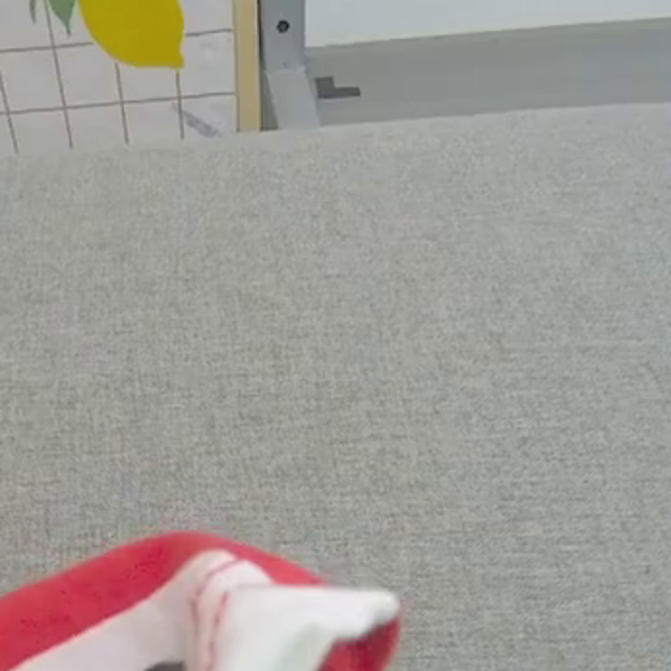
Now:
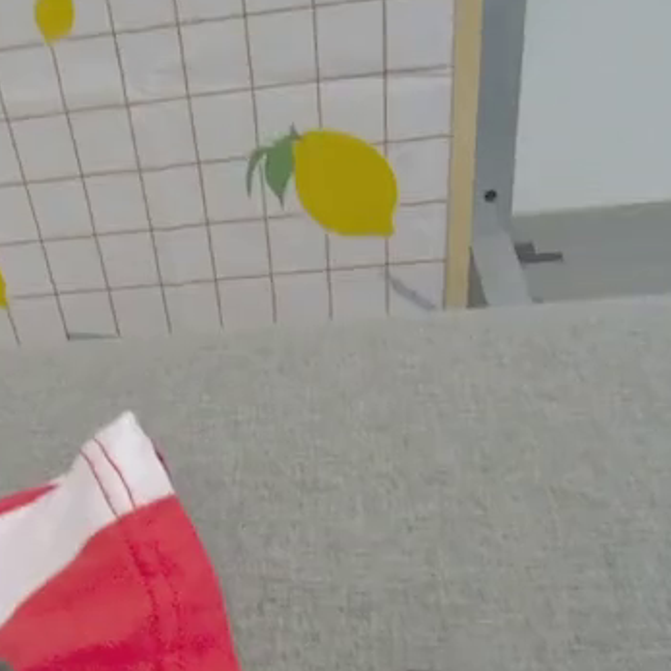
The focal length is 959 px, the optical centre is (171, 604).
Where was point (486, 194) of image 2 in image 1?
[278, 24]
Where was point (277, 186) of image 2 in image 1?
[62, 13]
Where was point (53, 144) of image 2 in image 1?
out of view
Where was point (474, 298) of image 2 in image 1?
[266, 133]
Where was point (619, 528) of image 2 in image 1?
[289, 325]
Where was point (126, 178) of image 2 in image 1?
out of view
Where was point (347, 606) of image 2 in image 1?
[58, 400]
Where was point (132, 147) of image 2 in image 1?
out of view
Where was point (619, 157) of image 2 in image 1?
out of view
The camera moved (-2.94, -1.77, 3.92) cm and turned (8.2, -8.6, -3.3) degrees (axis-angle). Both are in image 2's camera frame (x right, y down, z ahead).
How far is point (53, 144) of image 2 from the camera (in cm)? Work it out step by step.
In image 1: out of view, so can't triangulate
Depth by eye ≈ 75.2 cm
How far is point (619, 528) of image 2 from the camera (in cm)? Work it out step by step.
In image 1: (289, 325)
Lens distortion: small
Corrected for the turn = (289, 325) rotated by (-8.2, 8.6, 3.3) degrees = (445, 474)
Parallax in x = 445 - 619 = -174 px
Pixels from centre = 445 - 171 = 274 px
Depth = (focal length * move right - pixels from centre * move ahead) / parallax = (959 * (-2.94) - 274 * 3.92) / (-174) = (-2819.46 - 1074.08) / (-174) = -3893.54 / (-174) = 22.4 cm
